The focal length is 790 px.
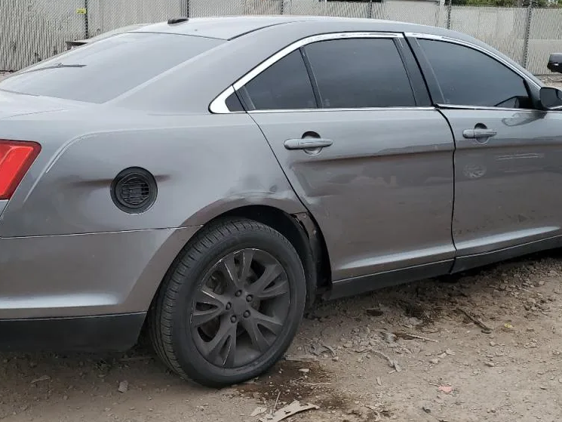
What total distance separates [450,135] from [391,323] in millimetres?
1045

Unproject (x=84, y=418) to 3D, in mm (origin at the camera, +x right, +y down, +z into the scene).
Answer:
(-780, 821, 3142)

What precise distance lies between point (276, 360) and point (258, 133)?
0.99 m

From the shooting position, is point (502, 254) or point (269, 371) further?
point (502, 254)

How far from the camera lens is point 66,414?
3166mm

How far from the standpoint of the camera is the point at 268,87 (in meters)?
3.48

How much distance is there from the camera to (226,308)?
3254 millimetres

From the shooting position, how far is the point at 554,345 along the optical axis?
404 centimetres

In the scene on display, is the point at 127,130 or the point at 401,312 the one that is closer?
the point at 127,130

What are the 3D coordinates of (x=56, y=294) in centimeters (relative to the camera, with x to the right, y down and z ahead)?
(-81, 30, 285)

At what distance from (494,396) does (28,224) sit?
2.07m

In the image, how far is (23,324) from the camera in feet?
9.26

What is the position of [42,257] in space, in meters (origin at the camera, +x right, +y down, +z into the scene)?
(-0.85, 0.17, 2.80)

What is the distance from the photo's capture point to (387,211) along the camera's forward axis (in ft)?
12.4

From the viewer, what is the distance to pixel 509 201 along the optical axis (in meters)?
4.42

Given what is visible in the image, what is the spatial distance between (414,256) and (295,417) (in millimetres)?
1154

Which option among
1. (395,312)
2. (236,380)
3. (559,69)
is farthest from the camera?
(559,69)

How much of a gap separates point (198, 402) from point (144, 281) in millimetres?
612

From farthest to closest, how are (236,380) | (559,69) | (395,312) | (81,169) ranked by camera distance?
(559,69)
(395,312)
(236,380)
(81,169)

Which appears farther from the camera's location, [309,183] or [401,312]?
[401,312]

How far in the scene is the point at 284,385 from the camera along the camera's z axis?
136 inches

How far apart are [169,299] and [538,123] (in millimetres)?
2587

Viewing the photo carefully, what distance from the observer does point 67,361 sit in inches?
143
